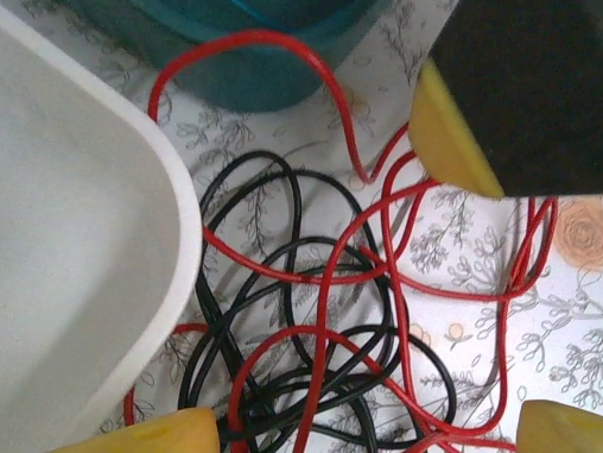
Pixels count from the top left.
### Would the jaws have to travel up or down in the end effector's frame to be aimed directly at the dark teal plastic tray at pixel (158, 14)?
Move the gripper up.

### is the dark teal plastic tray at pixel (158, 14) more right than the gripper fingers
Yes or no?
No.

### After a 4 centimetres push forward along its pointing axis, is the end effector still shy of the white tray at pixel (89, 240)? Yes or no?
Yes.

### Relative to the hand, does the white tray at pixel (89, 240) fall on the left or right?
It's left for the white tray at pixel (89, 240).

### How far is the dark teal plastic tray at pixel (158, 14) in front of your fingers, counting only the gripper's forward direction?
0.087 metres.

